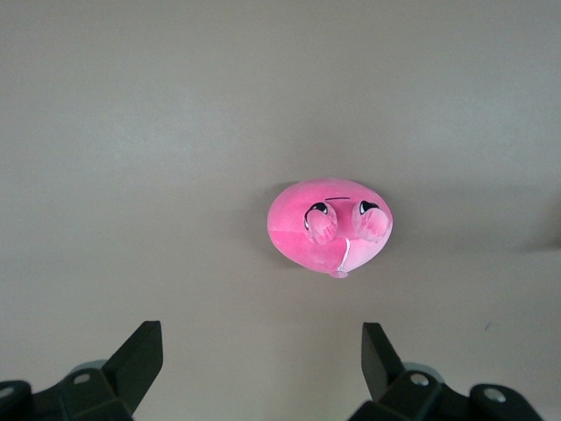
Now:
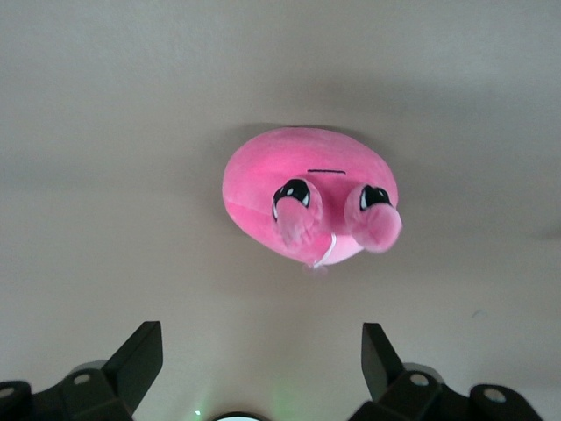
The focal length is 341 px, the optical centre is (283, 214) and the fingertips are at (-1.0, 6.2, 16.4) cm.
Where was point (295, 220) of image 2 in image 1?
[319, 221]
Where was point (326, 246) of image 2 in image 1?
[343, 250]
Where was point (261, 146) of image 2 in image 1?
[293, 190]
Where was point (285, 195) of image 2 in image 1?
[311, 211]
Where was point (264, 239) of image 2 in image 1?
[300, 254]
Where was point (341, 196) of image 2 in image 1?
[348, 212]
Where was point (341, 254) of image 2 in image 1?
[356, 258]
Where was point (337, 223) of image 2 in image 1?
[348, 230]
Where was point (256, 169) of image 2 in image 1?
[291, 203]
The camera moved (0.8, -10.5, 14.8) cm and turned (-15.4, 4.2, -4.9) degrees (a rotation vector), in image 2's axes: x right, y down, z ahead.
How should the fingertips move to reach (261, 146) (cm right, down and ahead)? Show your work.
Same point in image 1: (293, 190)
Lens distortion: small
With the camera's turn undone = (293, 190) rotated by (15.4, -4.2, 4.9) degrees = (274, 94)
Shift in y = 94 - 146 = -52 px
Pixels from centre = 94 - 214 = -120 px
Depth = (focal length · move down - pixels from centre · move ahead) / shift = (341 · (-10.5) - (-120) · 14.8) / (-52) = (-3580.5 - (-1776)) / (-52) = -1804.5 / (-52) = 34.7 cm
Right of the camera = (x - centre x) · depth / focal length = (261 - 283) · 34.7 / 341 = -2.2 cm
Down from the camera = (y - centre y) · depth / focal length = (146 - 214) · 34.7 / 341 = -6.9 cm
From the fingertips = (right, down, depth) - fingertips = (-2.2, -6.9, 34.7) - (-1.0, 6.2, 16.4) = (-1.2, -13.1, 18.3) cm
If I closed now, would that point be between the fingertips? no
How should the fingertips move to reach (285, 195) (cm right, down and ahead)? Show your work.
Same point in image 1: (311, 211)
Lens distortion: small
With the camera's turn undone = (311, 211) rotated by (15.4, -4.2, 4.9) degrees = (291, 119)
Shift in y = 119 - 195 = -76 px
Pixels from centre = 119 - 214 = -95 px
Depth = (focal length · move down - pixels from centre · move ahead) / shift = (341 · (-10.5) - (-95) · 14.8) / (-76) = (-3580.5 - (-1406)) / (-76) = -2174.5 / (-76) = 28.6 cm
Right of the camera = (x - centre x) · depth / focal length = (285 - 283) · 28.6 / 341 = 0.2 cm
Down from the camera = (y - centre y) · depth / focal length = (195 - 214) · 28.6 / 341 = -1.6 cm
From the fingertips = (right, down, depth) - fingertips = (0.2, -1.6, 28.6) - (-1.0, 6.2, 16.4) = (1.2, -7.8, 12.2) cm
If I closed now, would that point be between the fingertips? no
